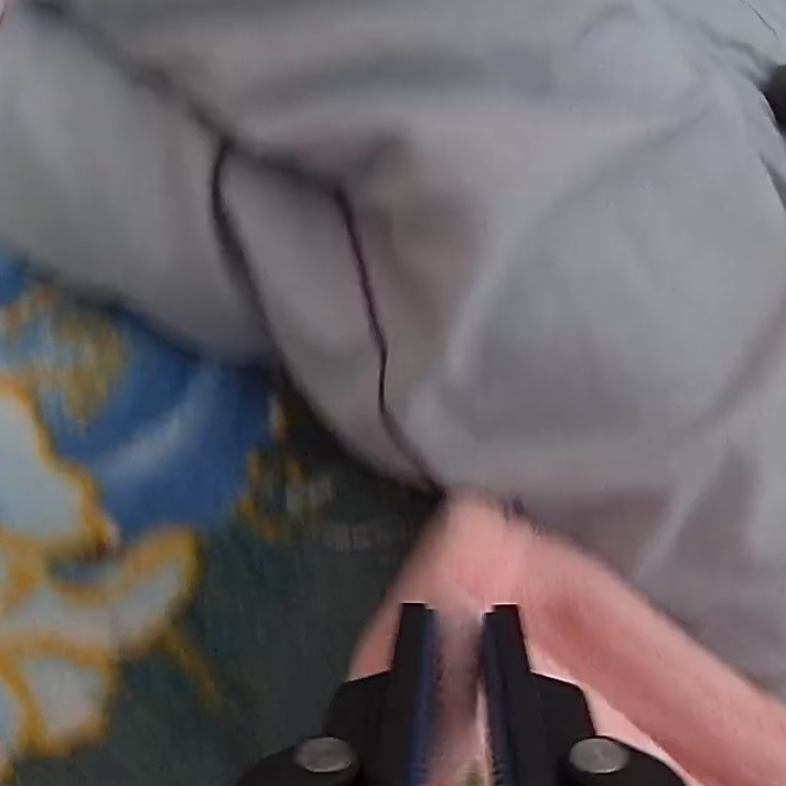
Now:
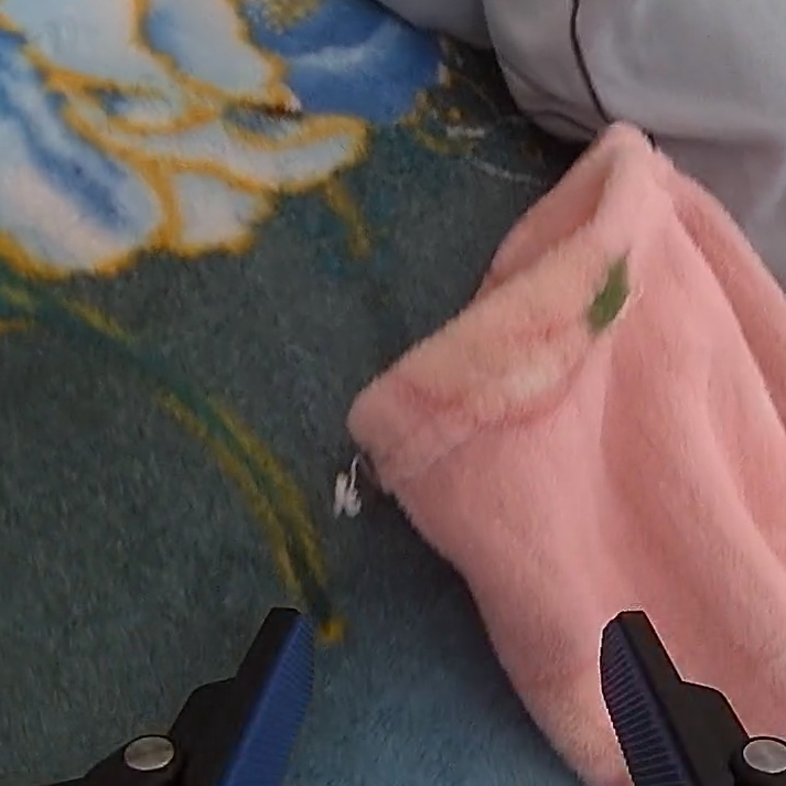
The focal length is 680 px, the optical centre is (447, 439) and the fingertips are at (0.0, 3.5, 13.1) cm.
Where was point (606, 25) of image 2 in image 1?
[425, 383]
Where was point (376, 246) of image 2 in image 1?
[228, 694]
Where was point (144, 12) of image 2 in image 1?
out of view
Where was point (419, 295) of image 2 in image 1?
[281, 732]
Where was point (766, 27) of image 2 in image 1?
[643, 306]
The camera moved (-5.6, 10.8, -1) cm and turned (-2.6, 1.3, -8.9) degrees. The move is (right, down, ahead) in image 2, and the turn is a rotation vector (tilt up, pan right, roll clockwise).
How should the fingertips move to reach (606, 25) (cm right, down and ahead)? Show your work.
In image 1: (425, 383)
Lens distortion: too large to triangulate
Depth by eye ≈ 19.5 cm
Right of the camera ≈ 5.4 cm
Down from the camera ≈ -14.0 cm
Offset = (right, down, depth) − fingertips = (5.4, -14.0, 19.5) − (0.0, 3.5, 13.1) = (5.4, -17.5, 6.4) cm
Between the fingers? no
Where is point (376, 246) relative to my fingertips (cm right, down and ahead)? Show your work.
In image 1: (228, 694)
Lens distortion: large, but it mostly cancels out here
With the camera's turn undone = (228, 694) rotated by (2.6, -1.3, 8.9) degrees = (180, 624)
Shift in y = 624 − 246 = 378 px
Pixels from centre = 624 − 439 = 185 px
Depth = (focal length × move down − pixels from centre × move ahead) / shift = (680 × 10.8 − 185 × (-1)) / 378 = (7344 − (-185)) / 378 = 7529 / 378 = 19.9 cm
Right of the camera ≈ -2.1 cm
Down from the camera ≈ -5.8 cm
Offset = (right, down, depth) − fingertips = (-2.1, -5.8, 19.9) − (0.0, 3.5, 13.1) = (-2.1, -9.3, 6.8) cm
Between the fingers? no
